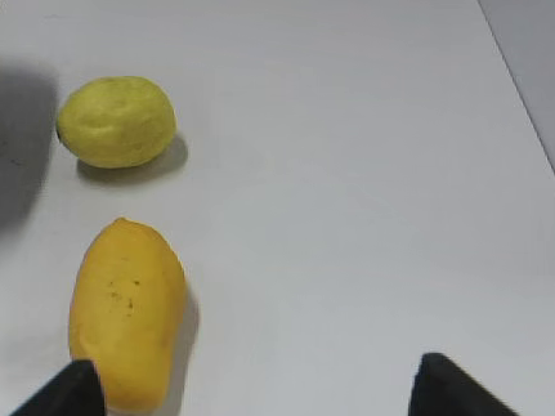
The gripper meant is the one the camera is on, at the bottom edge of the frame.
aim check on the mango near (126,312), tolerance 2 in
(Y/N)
N
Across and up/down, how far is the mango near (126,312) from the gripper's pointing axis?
left by 6.6 cm, then down by 7.6 cm
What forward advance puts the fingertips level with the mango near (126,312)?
around 18.9 cm
